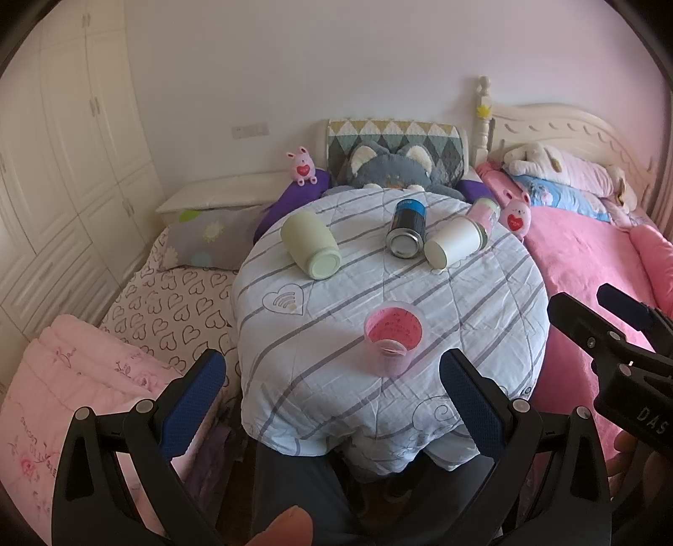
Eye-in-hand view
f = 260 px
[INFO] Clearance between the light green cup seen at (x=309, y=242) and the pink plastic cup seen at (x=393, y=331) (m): 0.13
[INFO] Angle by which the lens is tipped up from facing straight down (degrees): 48
